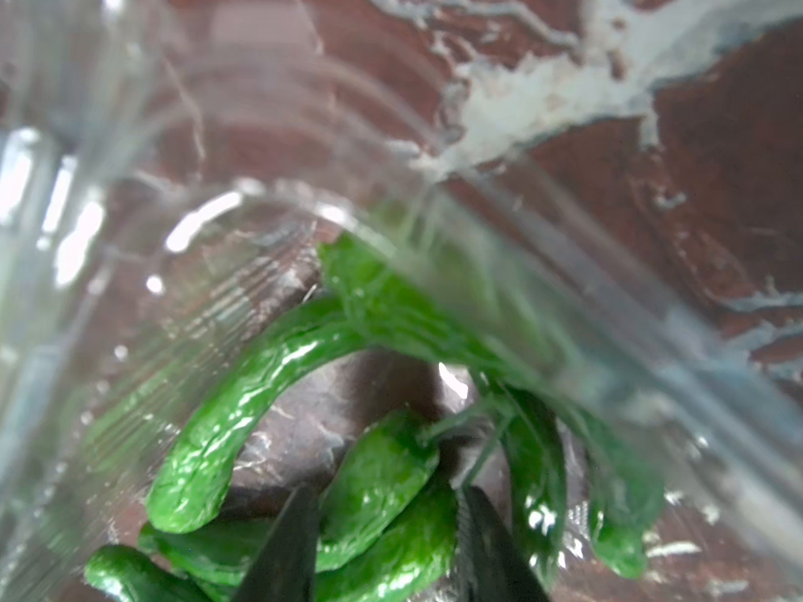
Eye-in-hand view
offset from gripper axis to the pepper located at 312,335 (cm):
2 left / 3 up
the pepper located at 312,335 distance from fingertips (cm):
4
